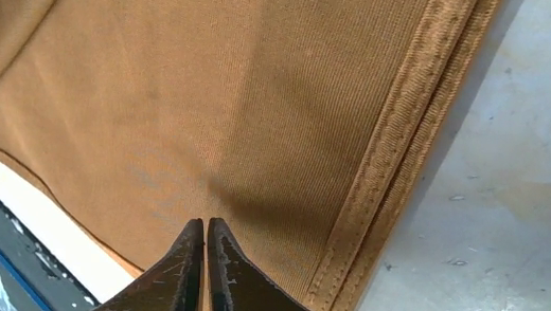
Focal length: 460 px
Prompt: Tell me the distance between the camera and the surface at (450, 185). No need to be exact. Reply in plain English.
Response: Along the camera's viewing axis, the surface at (450, 185) is 106 millimetres out.

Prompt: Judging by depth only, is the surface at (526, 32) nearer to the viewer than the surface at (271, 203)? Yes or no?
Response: Yes.

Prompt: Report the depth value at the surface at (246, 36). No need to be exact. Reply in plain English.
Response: In this image, the depth of the surface at (246, 36) is roughly 119 millimetres.

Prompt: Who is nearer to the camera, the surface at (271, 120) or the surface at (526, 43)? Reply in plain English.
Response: Between the surface at (271, 120) and the surface at (526, 43), the one more in the foreground is the surface at (526, 43).

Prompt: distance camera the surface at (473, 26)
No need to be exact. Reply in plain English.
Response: Measured from the camera, the surface at (473, 26) is 89 millimetres away.

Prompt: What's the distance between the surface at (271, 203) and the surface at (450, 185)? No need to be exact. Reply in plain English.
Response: The surface at (271, 203) and the surface at (450, 185) are 51 millimetres apart.

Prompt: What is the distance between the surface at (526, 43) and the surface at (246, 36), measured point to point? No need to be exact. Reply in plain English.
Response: Taking depth into account, the surface at (526, 43) and the surface at (246, 36) are 62 millimetres apart.

